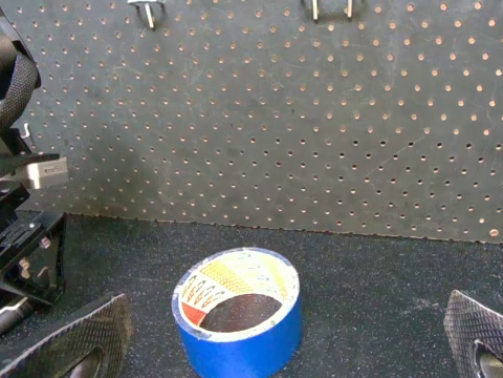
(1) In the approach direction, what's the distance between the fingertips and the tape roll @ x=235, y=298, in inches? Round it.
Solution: 6
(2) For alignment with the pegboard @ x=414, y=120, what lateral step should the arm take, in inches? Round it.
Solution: right by 4
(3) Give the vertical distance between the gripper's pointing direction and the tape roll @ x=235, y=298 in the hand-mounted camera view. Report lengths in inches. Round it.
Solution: down by 6
